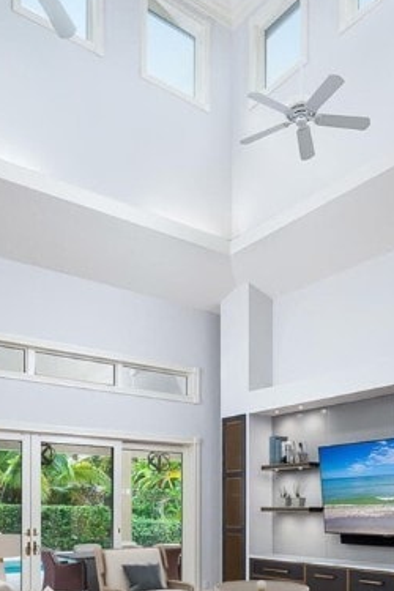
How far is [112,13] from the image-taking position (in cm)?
757

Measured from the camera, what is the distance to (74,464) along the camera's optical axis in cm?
753

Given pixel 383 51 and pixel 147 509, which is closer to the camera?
pixel 383 51

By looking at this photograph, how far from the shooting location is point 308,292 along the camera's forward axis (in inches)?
314

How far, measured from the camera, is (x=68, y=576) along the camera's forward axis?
23.9 ft

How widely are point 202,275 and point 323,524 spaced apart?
312 cm

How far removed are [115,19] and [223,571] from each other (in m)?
6.36

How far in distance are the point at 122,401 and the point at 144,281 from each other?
141 cm

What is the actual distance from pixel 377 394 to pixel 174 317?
9.50ft

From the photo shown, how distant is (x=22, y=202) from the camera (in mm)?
6586

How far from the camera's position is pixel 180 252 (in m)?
7.69

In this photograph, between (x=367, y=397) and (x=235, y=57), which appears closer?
(x=367, y=397)

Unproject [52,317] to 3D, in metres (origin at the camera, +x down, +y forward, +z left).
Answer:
(0.26, 7.59, 1.55)

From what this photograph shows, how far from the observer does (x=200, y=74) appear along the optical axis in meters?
8.31

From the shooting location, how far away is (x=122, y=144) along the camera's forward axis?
289 inches

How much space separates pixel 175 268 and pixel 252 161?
1.48 m

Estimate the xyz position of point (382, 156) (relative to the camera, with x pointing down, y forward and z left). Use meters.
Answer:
(-1.19, 6.07, -1.61)

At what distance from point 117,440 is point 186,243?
2.37 meters

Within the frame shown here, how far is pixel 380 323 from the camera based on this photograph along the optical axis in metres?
7.05

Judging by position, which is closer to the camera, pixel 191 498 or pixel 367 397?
pixel 367 397

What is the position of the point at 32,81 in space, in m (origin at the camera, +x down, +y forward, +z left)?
(-1.99, 6.77, 1.53)
